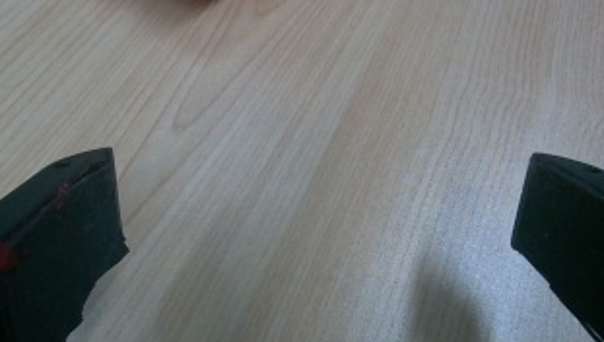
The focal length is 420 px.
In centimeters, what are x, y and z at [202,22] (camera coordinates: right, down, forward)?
(-3.8, -5.8, 15.8)

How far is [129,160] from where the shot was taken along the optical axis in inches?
5.02

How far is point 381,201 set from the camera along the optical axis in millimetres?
123

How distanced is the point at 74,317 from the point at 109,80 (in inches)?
3.70

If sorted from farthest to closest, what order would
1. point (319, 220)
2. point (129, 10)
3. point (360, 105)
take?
point (129, 10)
point (360, 105)
point (319, 220)

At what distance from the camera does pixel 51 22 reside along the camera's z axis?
15.6cm

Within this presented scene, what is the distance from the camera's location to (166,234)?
0.381 feet

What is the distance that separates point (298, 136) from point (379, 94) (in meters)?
0.03

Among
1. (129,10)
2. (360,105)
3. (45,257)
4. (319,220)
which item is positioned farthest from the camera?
(129,10)

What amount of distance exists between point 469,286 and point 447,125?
0.168 feet

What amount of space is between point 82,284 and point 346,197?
0.07 metres

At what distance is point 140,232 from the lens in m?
0.12

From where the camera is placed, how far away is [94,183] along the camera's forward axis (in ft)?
0.26

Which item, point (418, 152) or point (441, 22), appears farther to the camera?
point (441, 22)

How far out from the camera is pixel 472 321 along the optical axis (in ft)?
0.35

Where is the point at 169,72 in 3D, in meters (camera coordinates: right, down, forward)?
(-0.047, -0.035, 0.145)

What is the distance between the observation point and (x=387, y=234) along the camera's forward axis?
0.389 ft

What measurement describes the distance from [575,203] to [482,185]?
0.05 meters

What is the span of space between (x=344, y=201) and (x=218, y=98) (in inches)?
2.17

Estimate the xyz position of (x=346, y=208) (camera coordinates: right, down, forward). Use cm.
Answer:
(1.3, 1.1, 12.2)

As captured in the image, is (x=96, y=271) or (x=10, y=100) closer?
(x=96, y=271)

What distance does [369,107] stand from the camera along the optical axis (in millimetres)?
140

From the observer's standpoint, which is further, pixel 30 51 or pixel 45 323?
pixel 30 51
